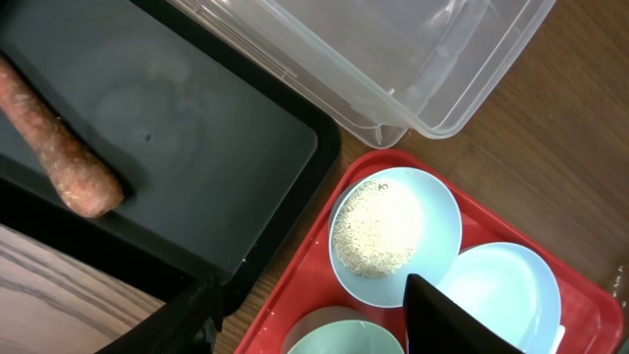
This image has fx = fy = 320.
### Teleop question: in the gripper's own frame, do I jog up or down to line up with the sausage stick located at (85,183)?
down

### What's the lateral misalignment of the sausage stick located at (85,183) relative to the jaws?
16.0 cm left

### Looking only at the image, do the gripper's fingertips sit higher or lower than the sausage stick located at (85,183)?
lower

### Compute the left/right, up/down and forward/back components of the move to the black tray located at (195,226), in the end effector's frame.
10.2 cm left, then 8.5 cm down, then 15.5 cm forward

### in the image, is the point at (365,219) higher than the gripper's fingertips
yes

